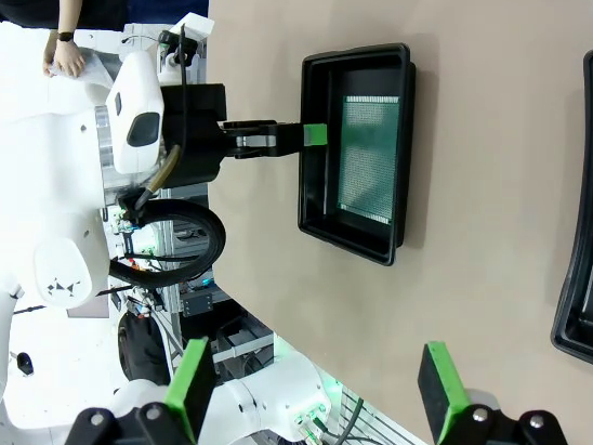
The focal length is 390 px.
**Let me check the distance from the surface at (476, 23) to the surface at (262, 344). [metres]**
Around 2.050m.

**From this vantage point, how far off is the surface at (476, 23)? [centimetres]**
About 25.1cm.

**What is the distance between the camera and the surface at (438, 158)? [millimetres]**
It's 305mm away.

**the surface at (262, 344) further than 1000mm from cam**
yes

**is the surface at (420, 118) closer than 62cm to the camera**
yes

